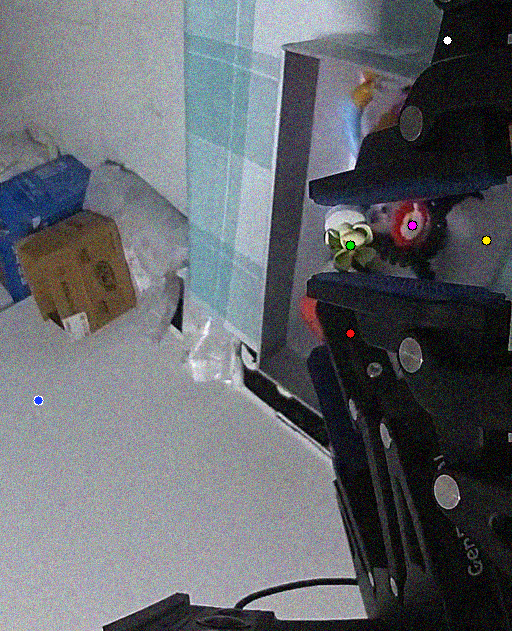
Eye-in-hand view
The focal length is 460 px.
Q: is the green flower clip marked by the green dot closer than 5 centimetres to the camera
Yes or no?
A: No
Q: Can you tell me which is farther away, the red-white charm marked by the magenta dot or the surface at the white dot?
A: The red-white charm marked by the magenta dot
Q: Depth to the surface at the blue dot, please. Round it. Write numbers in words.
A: One hundred three centimetres
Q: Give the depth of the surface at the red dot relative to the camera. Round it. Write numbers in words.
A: Fifteen centimetres
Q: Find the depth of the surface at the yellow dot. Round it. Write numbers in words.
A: Nineteen centimetres
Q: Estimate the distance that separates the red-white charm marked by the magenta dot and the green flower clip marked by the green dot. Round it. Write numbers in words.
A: Nine centimetres
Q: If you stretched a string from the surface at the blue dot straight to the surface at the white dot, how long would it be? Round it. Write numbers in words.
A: One hundred fifteen centimetres
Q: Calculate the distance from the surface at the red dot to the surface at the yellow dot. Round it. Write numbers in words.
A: Nine centimetres
